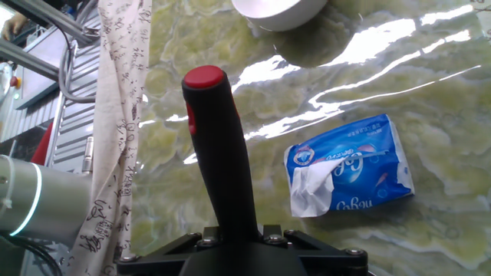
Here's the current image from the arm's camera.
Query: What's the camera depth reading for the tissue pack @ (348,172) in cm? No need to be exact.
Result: approx. 42 cm
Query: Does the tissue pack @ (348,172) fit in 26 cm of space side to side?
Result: yes
